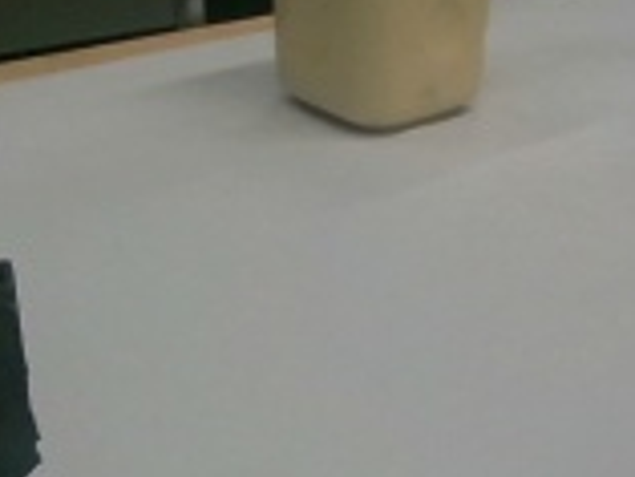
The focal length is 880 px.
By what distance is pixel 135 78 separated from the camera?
47.4cm

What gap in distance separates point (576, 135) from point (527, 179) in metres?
0.064

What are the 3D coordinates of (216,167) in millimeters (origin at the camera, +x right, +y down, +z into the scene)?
(-42, -30, 374)

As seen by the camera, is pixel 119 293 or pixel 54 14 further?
pixel 54 14

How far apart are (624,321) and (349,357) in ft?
0.294

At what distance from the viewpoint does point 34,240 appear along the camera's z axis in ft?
1.045

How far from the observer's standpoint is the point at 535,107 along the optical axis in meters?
0.446

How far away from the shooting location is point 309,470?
214 millimetres

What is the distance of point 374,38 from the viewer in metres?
0.386

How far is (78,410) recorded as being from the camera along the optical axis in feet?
0.772

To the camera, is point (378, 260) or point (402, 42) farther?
point (402, 42)

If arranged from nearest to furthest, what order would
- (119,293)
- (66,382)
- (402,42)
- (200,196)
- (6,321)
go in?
(6,321) < (66,382) < (119,293) < (200,196) < (402,42)

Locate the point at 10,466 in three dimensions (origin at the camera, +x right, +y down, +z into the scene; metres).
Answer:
(-0.031, 0.023, 0.090)

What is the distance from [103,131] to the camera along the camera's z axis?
0.409m

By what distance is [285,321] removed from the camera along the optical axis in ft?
0.891

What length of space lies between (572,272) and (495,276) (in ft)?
0.090

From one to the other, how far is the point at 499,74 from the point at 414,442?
1.028 ft

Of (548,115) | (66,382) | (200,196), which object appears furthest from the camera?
(548,115)

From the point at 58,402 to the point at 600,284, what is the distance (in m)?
0.176

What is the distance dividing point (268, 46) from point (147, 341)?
301mm

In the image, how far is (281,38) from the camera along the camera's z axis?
0.425 m

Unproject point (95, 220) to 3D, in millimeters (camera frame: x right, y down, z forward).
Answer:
(-82, -7, 331)
